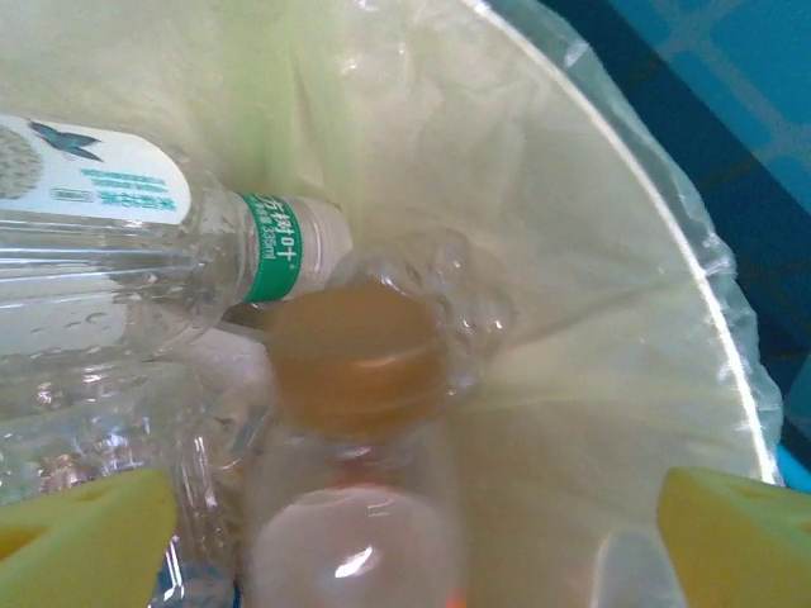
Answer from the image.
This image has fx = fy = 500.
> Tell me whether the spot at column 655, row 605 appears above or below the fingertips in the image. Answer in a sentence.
In the image, the spot at column 655, row 605 is below the fingertips.
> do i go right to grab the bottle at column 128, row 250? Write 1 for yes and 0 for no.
0
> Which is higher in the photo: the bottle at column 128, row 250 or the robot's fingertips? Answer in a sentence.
The bottle at column 128, row 250 is higher in the photo.
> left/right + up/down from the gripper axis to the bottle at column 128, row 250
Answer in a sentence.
Move 7.2 cm left and 3.1 cm up.
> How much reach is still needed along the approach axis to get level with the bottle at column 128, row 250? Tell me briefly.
Roughly 4.9 cm ahead of the tips.
